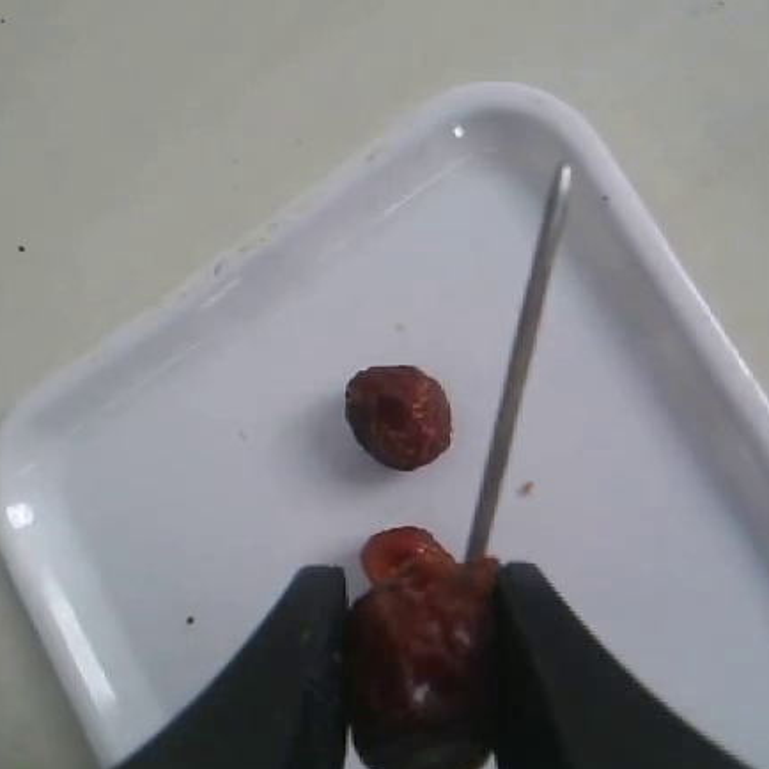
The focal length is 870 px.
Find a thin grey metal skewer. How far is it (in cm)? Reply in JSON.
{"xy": [560, 186], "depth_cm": 20.4}
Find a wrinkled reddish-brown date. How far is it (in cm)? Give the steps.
Location: (399, 413)
Edges: (398, 365), (398, 468)
Apparent span = 468 - 365 = 103 px
Physical span: about 2.4 cm
Distance from the camera = focal length * physical span / apparent span = 870 * 2.4 / 103 = 20.3 cm
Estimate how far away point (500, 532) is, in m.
0.213
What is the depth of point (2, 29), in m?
0.259
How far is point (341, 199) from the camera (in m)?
0.218
